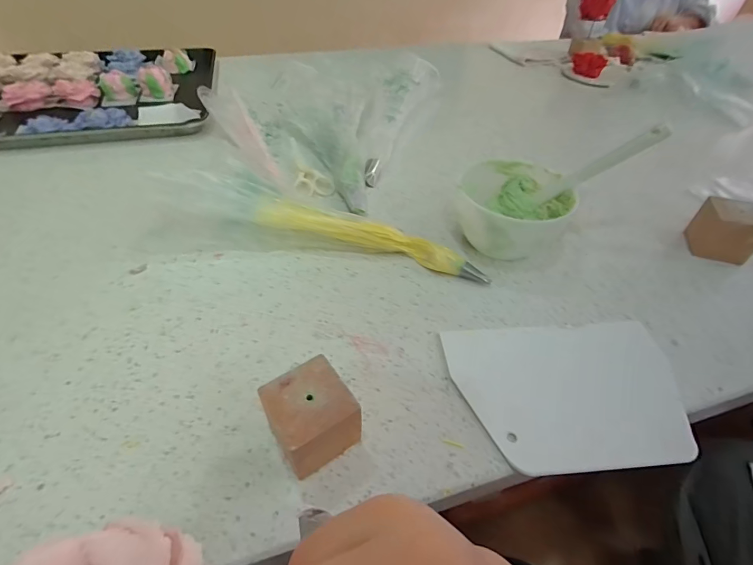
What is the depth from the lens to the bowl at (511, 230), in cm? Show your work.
Edge pixels: (454, 206), (578, 206)
True size across the line of sight ~ 13.8 cm
Size in pixels = 578 - 454 = 124 px
Focal length ~ 390 px
Depth = focal length * true size / size in pixels = 390 * 13.8 / 124 = 43.4 cm
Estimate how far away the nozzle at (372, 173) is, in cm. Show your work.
Edge pixels: (373, 158), (369, 187)
True size across the line of sight ~ 4.1 cm
Size in pixels = sqrt((373 - 369)**2 + (187 - 158)**2) = 29 px
Depth = focal length * true size / size in pixels = 390 * 4.1 / 29 = 55.1 cm
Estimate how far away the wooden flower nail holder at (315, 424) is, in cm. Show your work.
Edge pixels: (287, 371), (337, 457)
True size across the line of sight ~ 6.8 cm
Size in pixels = sqrt((337 - 287)**2 + (457 - 371)**2) = 99 px
Depth = focal length * true size / size in pixels = 390 * 6.8 / 99 = 26.8 cm
